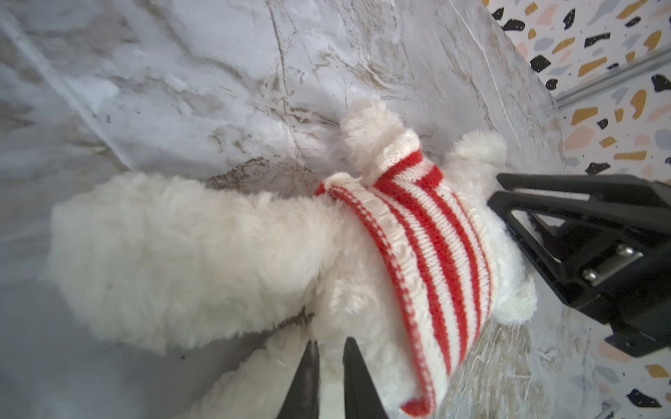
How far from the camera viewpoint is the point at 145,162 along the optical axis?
128 mm

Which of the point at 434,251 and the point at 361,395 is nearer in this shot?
the point at 361,395

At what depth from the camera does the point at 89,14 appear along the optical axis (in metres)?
0.12

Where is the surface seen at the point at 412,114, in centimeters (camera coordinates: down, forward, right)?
(-11.3, 26.8, 9.2)

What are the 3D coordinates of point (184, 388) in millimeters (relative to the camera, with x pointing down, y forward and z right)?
(82, 124, -77)

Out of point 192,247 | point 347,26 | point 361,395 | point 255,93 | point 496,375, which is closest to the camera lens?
point 361,395

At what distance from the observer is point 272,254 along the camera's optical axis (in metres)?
0.10

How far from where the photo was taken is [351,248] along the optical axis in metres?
0.11

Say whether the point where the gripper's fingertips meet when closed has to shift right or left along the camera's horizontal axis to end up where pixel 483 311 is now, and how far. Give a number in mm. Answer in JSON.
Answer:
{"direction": "right", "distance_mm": 88}

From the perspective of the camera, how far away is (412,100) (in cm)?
27.2

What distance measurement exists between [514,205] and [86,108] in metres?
0.25

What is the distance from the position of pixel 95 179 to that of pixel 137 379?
0.306 feet

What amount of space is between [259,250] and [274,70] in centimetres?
14.2

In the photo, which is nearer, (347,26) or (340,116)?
(340,116)

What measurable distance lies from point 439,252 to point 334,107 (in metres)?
0.15

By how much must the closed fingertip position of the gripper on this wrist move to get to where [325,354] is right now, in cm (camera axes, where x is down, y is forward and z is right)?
(0.4, 0.9, -0.2)

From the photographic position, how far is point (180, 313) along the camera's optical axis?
3.77 inches

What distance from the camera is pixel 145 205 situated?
92 millimetres

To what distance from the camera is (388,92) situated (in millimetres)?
250

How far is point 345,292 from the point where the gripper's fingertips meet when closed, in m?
0.02

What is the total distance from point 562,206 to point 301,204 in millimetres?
156

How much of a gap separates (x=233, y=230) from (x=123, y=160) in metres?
0.08

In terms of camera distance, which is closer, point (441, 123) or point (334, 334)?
point (334, 334)

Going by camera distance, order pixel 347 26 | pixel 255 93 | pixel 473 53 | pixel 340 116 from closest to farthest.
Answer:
pixel 255 93
pixel 340 116
pixel 347 26
pixel 473 53

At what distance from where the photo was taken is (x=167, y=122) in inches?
5.36

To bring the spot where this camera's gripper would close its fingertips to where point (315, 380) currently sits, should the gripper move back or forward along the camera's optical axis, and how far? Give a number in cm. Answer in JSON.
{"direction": "back", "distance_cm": 2.1}

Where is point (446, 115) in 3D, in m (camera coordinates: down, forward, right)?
(-0.129, 0.310, 0.151)
